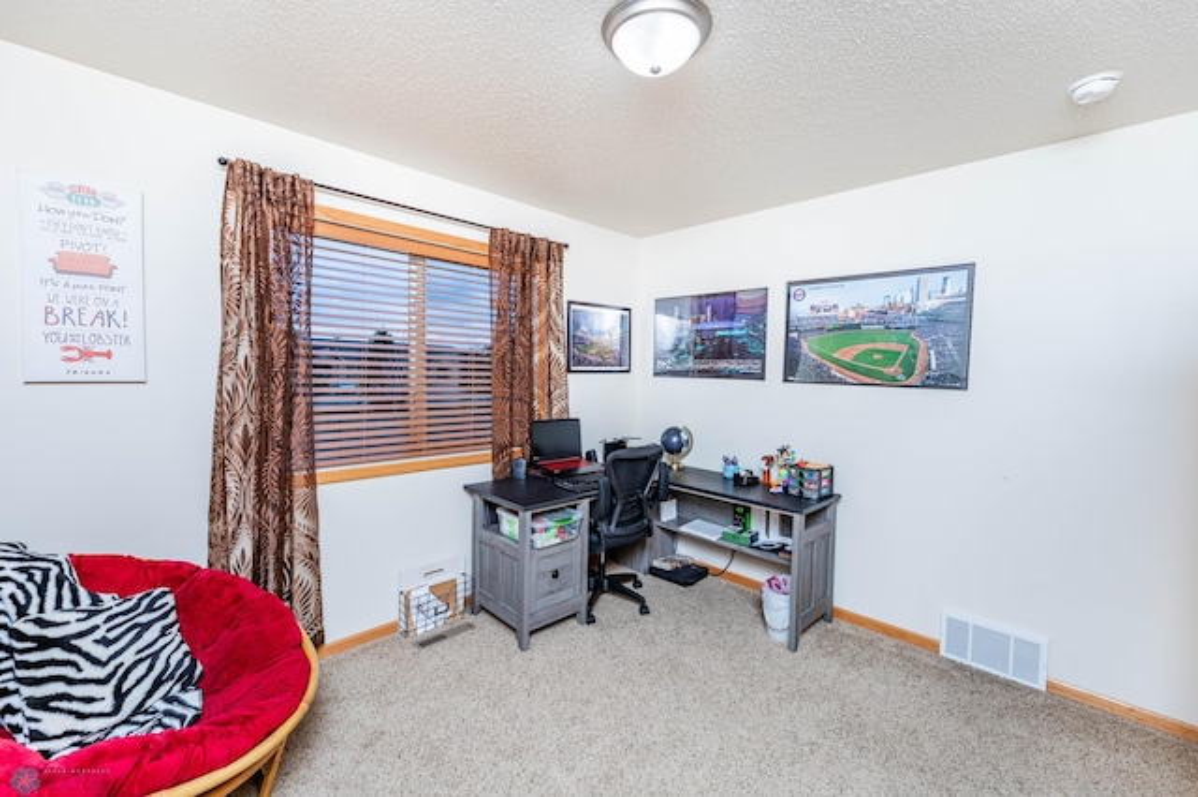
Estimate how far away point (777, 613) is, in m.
2.75
